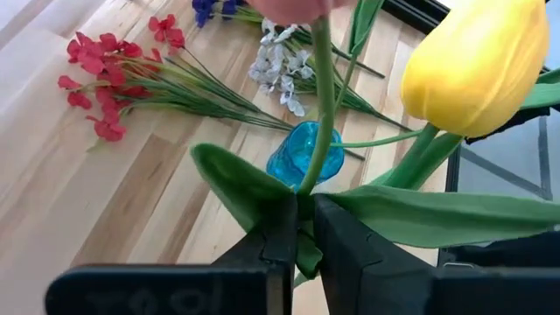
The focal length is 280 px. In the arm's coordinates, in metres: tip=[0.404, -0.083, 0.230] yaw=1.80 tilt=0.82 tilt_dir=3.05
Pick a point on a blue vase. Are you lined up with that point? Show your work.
Blue vase: at (290, 158)
Spot straight below the gripper: (226, 258)
Error right in the picture ≈ 0.045 m
Error up in the picture ≈ 0.089 m
Picture right, in the arm's axes = (cos(yaw), sin(yaw)) = (cos(1.80), sin(1.80)) = (-0.227, 0.974)
Picture up, in the arm's axes = (-sin(yaw), cos(yaw)) = (-0.974, -0.227)
Move = error right · picture right + error up · picture up = 0.045 · (-0.227, 0.974) + 0.089 · (-0.974, -0.227) = (-0.097, 0.024) m
New position = tip + move = (0.404, -0.083) + (-0.097, 0.024) = (0.307, -0.059) m
Length of the move = √((-0.097)² + 0.024²) = 0.100 m
Lined up (within 0.02 m)? 0.100 ≥ 0.02, so no
